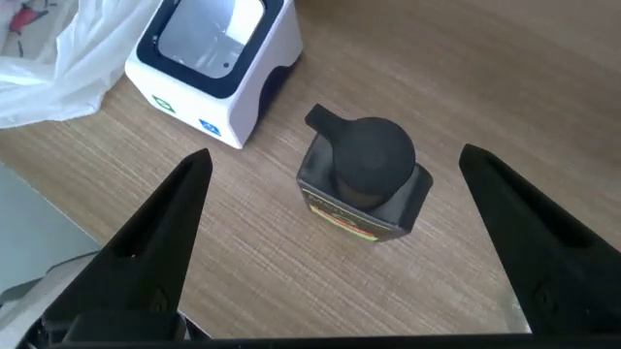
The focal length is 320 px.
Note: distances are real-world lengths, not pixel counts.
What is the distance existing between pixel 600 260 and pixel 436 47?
0.247 metres

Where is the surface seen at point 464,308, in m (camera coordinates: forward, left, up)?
(0.227, -0.110, -0.096)

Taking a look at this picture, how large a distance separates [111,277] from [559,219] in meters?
0.107

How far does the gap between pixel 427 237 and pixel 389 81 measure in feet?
0.436

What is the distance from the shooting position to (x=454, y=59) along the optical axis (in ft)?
0.890

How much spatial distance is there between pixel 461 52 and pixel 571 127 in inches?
4.13

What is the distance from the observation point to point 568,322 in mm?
69

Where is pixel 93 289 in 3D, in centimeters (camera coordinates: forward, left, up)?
(6.6, 4.5, -2.4)

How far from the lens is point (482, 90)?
0.862 feet

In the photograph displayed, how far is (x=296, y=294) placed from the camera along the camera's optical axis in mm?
235

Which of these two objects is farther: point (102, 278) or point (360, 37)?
point (360, 37)

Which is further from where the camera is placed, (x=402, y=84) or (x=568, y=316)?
(x=402, y=84)

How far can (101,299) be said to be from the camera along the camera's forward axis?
0.064m

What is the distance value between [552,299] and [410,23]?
26.8cm

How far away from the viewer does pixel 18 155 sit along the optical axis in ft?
0.891

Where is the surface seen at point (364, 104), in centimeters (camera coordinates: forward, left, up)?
(26.8, -4.6, 6.0)

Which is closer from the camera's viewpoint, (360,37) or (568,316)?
(568,316)

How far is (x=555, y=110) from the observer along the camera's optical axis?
253 mm

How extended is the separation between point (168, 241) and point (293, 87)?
21.5 centimetres

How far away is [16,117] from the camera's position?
25.9 centimetres

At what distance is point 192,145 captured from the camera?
26.5cm
